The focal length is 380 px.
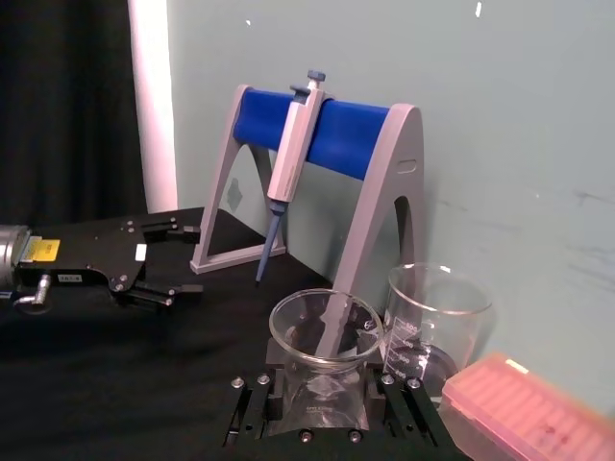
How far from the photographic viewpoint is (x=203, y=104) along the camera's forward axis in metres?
0.852

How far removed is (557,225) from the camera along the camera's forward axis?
1.061 ft

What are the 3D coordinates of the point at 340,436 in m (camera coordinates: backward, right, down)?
(-0.103, 0.010, 0.056)

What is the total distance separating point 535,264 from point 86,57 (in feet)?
3.216

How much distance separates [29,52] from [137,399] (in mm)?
824

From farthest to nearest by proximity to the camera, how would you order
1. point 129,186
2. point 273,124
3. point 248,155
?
point 129,186, point 248,155, point 273,124

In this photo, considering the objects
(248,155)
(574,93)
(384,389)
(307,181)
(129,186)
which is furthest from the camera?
(129,186)

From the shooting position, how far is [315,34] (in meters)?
0.525

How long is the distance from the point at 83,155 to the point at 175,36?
36.9cm

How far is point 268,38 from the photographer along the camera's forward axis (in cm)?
61.3

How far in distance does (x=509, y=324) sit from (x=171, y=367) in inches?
13.55

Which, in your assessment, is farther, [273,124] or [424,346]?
[273,124]

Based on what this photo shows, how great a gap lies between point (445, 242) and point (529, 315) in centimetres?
10.8

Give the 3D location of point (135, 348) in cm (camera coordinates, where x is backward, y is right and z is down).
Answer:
(-41.0, -18.4, 12.8)

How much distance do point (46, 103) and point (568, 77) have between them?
0.969m

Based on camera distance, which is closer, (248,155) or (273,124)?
(273,124)

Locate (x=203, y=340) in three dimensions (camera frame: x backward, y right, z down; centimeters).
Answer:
(-43.3, -11.7, 12.6)

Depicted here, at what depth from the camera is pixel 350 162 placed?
1.196 ft

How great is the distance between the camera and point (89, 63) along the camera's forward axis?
86.8 cm

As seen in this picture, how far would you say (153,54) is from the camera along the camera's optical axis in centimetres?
93.3

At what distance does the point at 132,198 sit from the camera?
1026 mm

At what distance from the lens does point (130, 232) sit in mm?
361

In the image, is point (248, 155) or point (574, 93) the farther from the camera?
point (248, 155)
